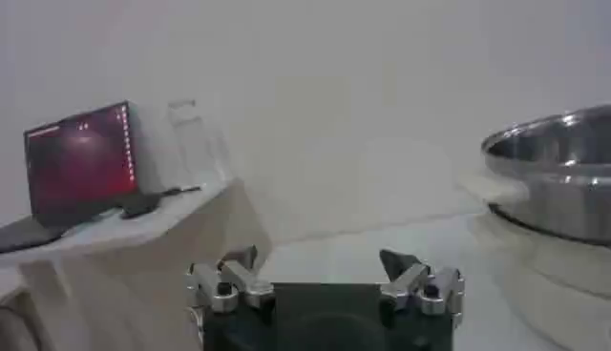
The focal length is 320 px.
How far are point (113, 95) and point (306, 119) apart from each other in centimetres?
53.5

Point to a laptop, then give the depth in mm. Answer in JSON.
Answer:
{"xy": [82, 162], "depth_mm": 866}

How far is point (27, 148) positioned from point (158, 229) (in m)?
0.719

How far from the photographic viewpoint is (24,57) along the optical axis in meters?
0.868

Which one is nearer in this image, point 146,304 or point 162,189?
point 162,189

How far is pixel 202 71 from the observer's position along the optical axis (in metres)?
0.775

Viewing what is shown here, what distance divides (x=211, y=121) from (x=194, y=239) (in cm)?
34.8

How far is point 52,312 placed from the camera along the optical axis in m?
0.965

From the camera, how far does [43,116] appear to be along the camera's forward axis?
0.907 meters

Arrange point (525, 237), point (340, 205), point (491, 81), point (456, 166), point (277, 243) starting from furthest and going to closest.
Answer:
point (277, 243)
point (340, 205)
point (456, 166)
point (491, 81)
point (525, 237)

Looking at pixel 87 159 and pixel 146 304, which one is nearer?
pixel 87 159

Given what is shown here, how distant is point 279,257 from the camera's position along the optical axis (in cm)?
78.1

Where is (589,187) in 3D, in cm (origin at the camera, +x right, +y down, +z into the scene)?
(24.4, 1.0, 26.7)

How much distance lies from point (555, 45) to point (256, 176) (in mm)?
699

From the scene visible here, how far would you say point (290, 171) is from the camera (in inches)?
31.29

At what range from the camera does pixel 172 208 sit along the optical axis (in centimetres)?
62.4

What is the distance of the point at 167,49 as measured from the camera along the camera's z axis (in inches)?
30.71

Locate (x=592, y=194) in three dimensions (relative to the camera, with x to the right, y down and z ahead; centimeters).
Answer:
(24.6, 1.6, 26.7)
